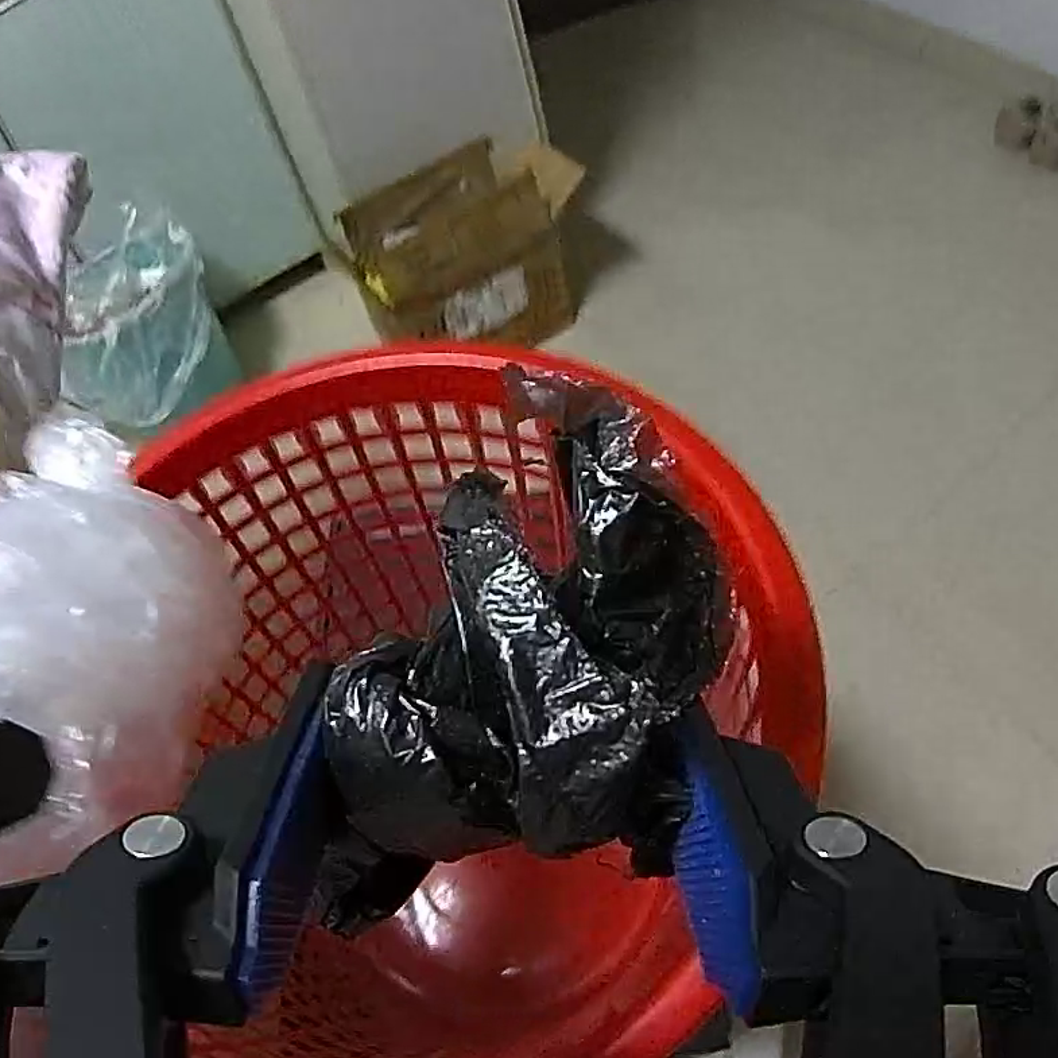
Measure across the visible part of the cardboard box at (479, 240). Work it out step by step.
Physical span ≈ 29.4 cm
Edge pixels: (347, 237), (561, 243)
Span in the image = √((561 − 347)² + (243 − 237)²) = 214 px
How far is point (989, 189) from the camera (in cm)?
122.2
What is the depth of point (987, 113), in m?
1.370
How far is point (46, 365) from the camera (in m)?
0.374
